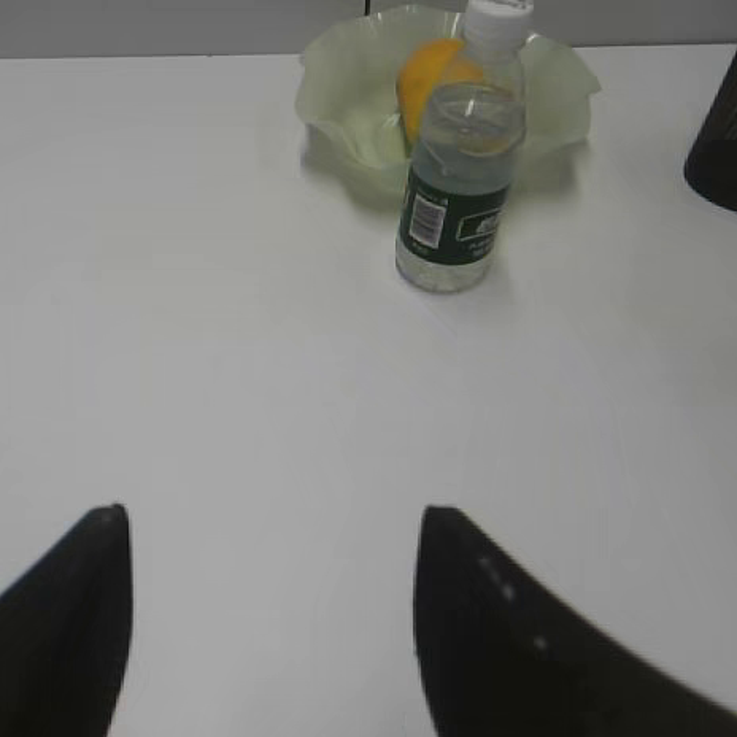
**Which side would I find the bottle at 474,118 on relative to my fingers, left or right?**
right

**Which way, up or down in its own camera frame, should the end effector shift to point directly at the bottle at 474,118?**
up

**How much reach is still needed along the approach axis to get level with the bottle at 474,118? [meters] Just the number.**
0.323

